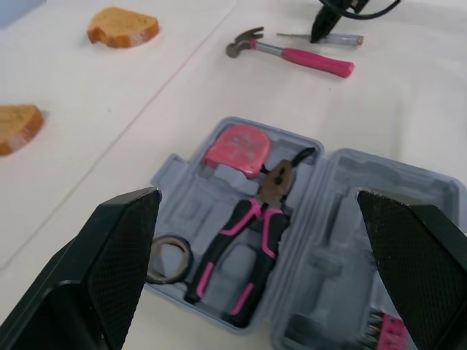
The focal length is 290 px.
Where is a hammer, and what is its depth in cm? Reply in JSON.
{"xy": [343, 68], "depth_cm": 37.7}
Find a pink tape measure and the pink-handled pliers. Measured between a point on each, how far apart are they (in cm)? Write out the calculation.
Pink tape measure: at (242, 147), depth ≈ 29.9 cm
Pink-handled pliers: at (263, 207), depth ≈ 26.3 cm
Offset in the image plane ≈ 6.1 cm
Depth offset = 29.9 - 26.3 = 3.6 cm
Distance = √(offset in the image plane² + depth offset²) = √(6.1² + 3.6²) = 7.1 cm
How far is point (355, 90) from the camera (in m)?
0.364
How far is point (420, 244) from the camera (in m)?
0.068
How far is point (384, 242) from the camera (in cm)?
8.6
